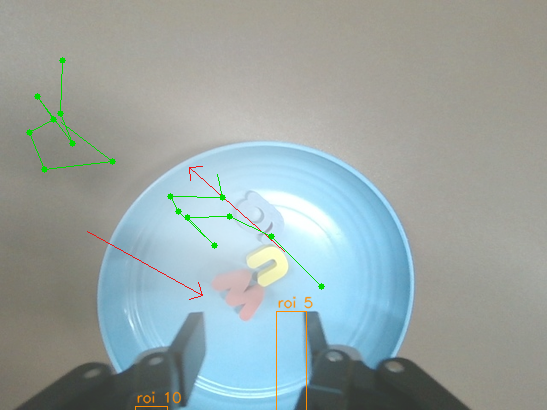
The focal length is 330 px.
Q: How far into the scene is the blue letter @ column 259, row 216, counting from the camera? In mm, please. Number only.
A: 215
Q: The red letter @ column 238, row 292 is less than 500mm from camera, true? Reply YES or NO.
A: YES
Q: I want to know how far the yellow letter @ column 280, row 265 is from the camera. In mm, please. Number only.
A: 215
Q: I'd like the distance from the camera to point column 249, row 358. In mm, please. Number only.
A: 224
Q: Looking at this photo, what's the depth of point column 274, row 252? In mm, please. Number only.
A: 213
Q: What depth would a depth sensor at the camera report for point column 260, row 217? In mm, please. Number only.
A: 216
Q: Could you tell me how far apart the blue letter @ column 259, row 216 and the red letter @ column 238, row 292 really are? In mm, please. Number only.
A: 51
